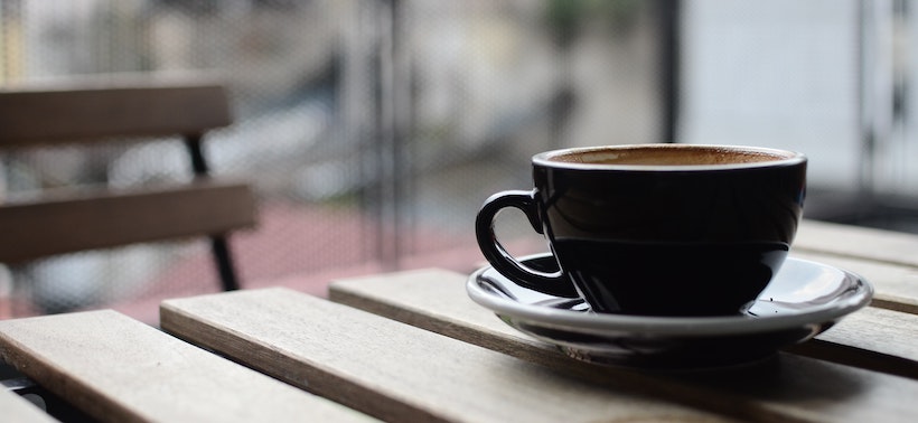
What is the length of the black coffee cup at its widest or tallest, whichever is longer? A rough figure will do. Answer: 116 millimetres
What is the length of the coffee cup handle at its widest or tallest, whichever is longer? A rough figure will do. Answer: 45 millimetres
What is the length of the white saucer at its widest or tallest, whichever is longer? A rough figure will do. Answer: 139 millimetres
What is the length of the cup rim located at column 657, row 168 at its widest or tallest, whichever is longer? A rough figure will do. Answer: 101 millimetres
What is the length of the saucer rim located at column 674, row 323 at its widest or tallest, whichever is longer? A rough figure will do. Answer: 137 millimetres
the coffee cup handle vs the white saucer, which is further away Answer: The coffee cup handle
Is the coffee cup handle more than 60 millimetres wide, edge to edge? Answer yes or no. Answer: No
